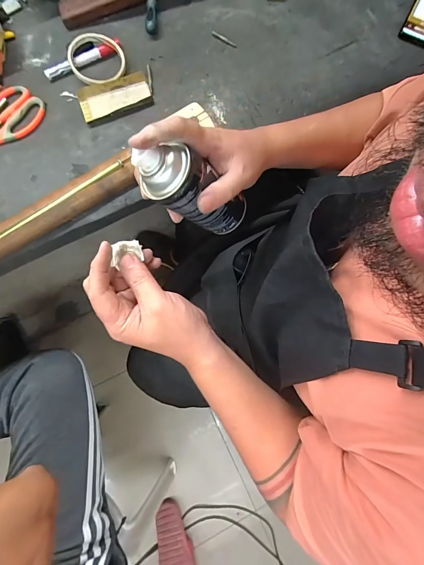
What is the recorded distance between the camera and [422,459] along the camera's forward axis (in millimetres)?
199

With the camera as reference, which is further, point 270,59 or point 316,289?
point 270,59

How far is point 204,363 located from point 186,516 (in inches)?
39.91

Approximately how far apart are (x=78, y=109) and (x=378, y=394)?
55.5 cm

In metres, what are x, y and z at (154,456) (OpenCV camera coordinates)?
(-0.204, 0.611, 1.168)

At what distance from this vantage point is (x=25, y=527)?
1.125 feet

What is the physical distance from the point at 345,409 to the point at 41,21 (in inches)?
28.99

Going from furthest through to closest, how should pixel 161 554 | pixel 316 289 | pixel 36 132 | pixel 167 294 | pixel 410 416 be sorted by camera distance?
pixel 161 554 → pixel 36 132 → pixel 167 294 → pixel 316 289 → pixel 410 416

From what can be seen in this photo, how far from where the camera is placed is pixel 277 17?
501 millimetres

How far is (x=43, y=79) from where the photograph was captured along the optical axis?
19.11 inches

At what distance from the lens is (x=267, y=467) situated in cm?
37.2

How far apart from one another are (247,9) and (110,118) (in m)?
0.327

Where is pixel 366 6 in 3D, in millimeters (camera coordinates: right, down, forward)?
(279, -500, 509)

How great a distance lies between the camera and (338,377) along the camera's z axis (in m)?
0.272

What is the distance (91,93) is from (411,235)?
1.778 feet

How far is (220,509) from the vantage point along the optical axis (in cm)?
111.2

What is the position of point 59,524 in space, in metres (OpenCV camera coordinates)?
(-0.255, 0.400, 0.561)

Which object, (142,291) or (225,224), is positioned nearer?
(142,291)

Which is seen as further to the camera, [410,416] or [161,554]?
[161,554]

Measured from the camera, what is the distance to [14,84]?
0.489 metres

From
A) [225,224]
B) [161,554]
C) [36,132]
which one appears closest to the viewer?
[225,224]

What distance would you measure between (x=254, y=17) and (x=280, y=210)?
0.346 metres

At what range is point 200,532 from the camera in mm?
1090
